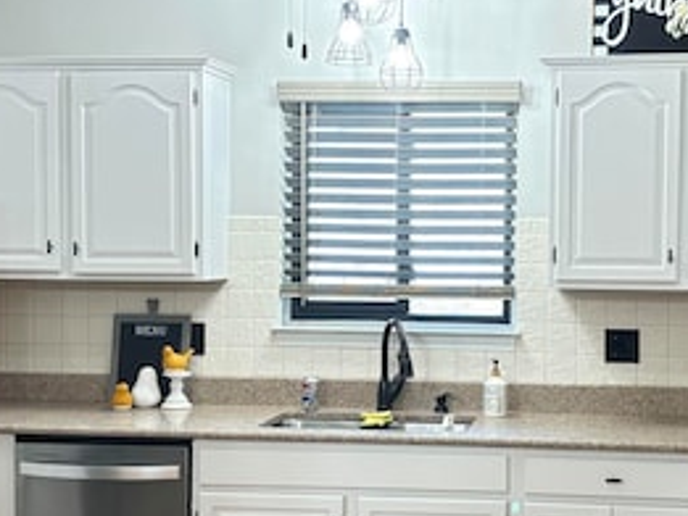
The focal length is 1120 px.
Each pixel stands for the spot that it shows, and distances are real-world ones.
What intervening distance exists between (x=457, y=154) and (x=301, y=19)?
775 mm

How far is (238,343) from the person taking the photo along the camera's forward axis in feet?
14.3

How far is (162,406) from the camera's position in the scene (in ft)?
13.9

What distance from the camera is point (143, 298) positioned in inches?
175

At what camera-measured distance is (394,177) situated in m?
4.26

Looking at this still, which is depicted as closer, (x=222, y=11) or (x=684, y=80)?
(x=684, y=80)

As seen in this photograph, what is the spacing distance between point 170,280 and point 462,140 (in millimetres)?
1197

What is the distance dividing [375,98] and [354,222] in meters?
0.48

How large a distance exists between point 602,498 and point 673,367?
2.41 feet

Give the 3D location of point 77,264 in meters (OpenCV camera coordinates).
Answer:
(-0.94, 0.03, 4.15)

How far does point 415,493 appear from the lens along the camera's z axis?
361cm

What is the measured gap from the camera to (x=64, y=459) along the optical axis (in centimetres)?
382

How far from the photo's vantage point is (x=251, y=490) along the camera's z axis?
147 inches

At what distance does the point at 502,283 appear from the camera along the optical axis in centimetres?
415

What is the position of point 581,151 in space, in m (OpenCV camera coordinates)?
(0.80, -0.36, 3.72)

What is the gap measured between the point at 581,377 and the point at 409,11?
1498 millimetres

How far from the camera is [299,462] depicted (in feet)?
12.1

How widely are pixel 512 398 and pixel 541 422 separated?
0.27 metres

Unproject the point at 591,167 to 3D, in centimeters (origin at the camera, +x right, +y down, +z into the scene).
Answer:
(84, -31, 372)

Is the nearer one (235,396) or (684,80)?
(684,80)
